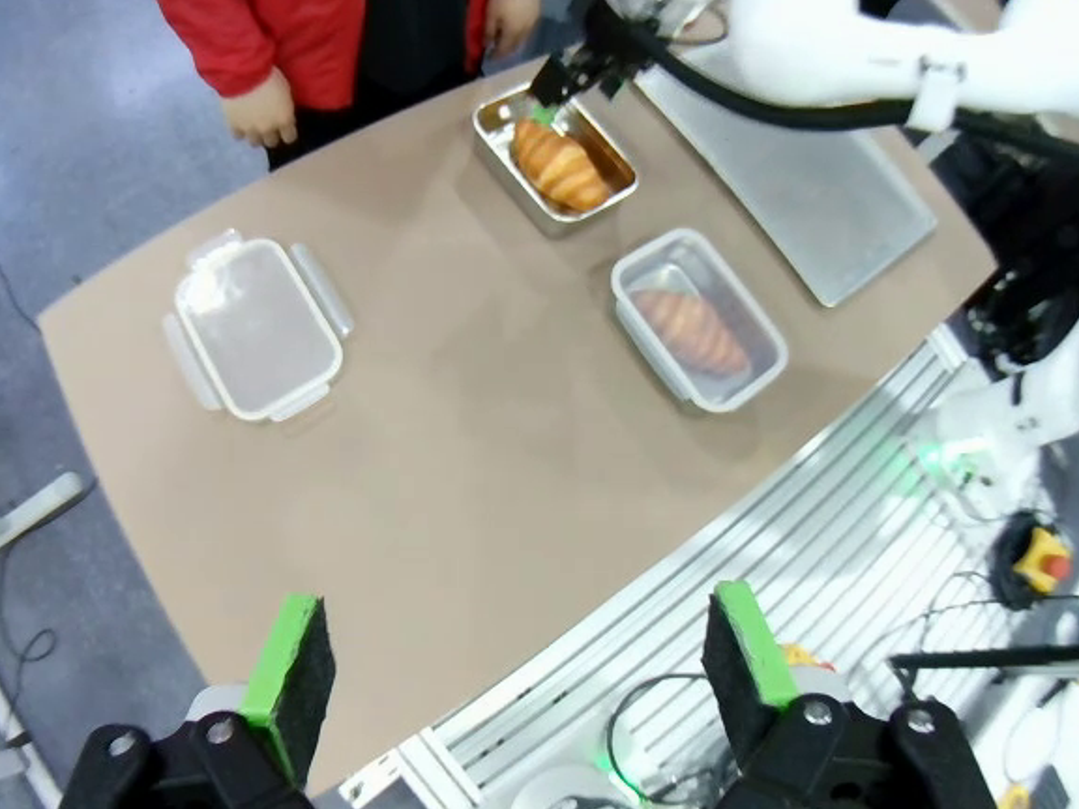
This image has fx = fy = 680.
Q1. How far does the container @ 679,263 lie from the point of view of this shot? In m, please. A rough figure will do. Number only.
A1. 0.74

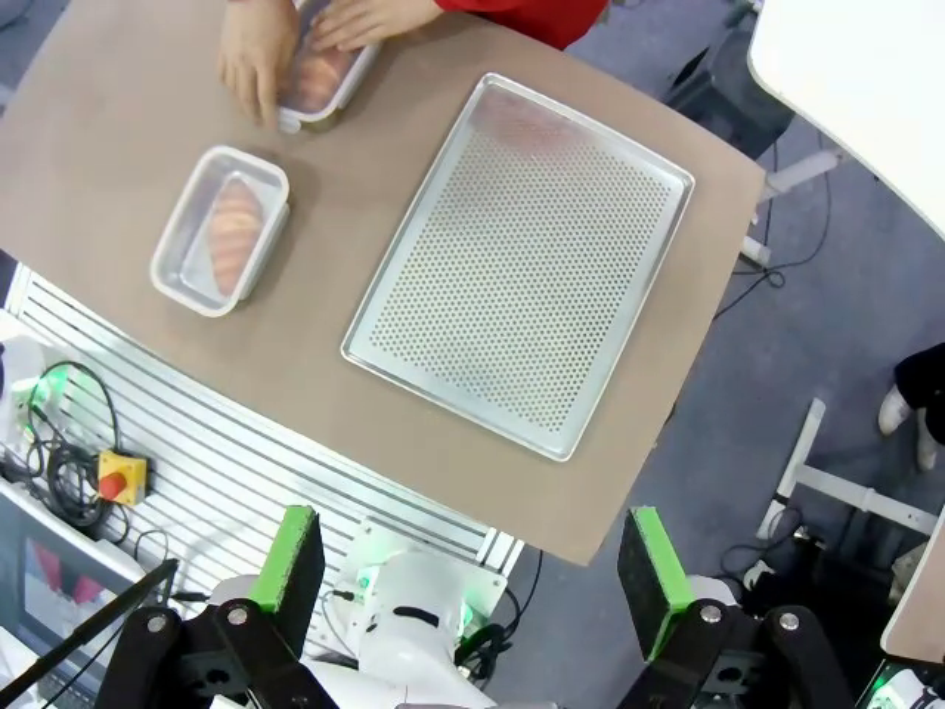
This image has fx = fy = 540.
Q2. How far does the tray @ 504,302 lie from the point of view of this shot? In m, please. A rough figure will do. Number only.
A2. 0.64

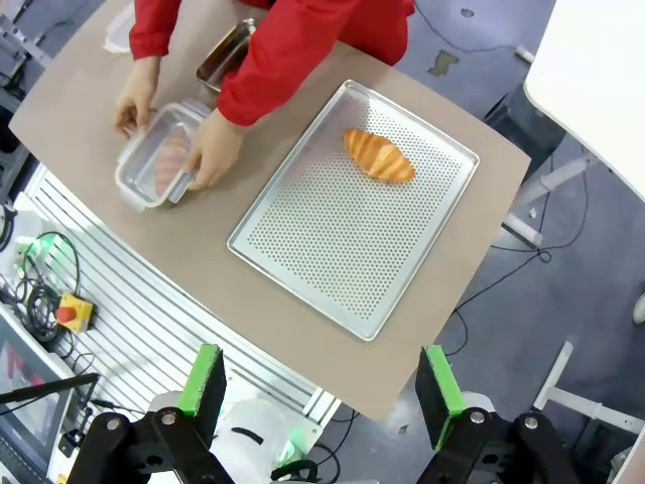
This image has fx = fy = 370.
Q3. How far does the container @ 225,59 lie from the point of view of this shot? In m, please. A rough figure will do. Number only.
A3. 0.70

